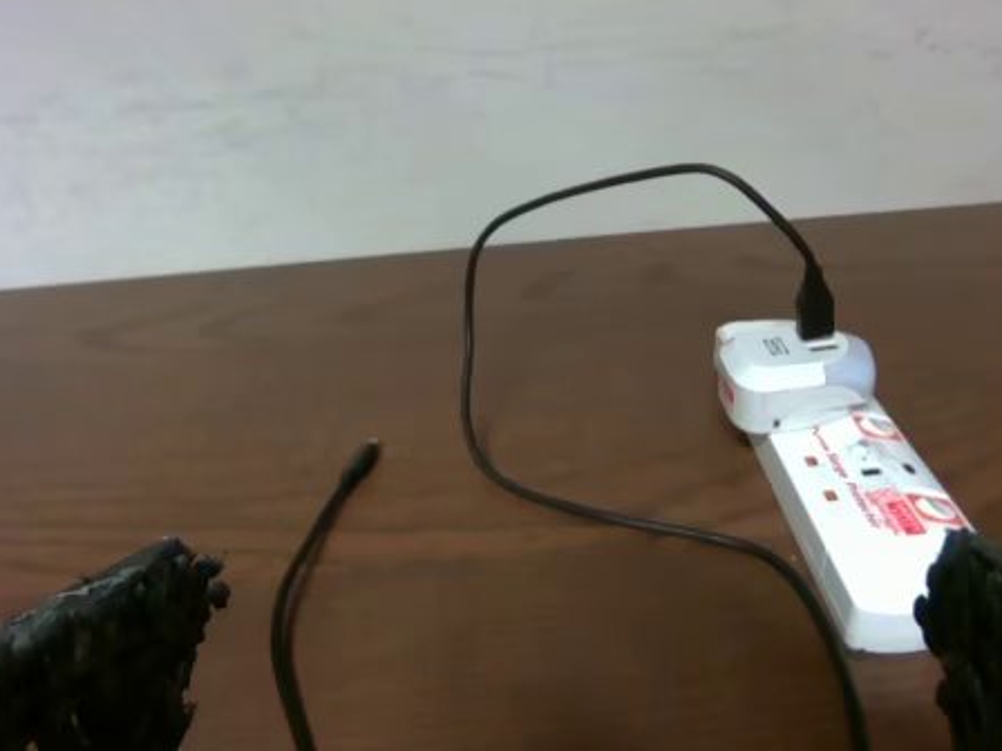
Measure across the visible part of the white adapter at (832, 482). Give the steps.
Actual span ≈ 6.5 cm
Edges: (781, 509), (908, 443)
Span in pixels = √((908 − 781)² + (509 − 443)²) = 143 px
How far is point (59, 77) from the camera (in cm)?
53.5
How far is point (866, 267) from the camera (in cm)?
52.8
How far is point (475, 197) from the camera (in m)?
0.595
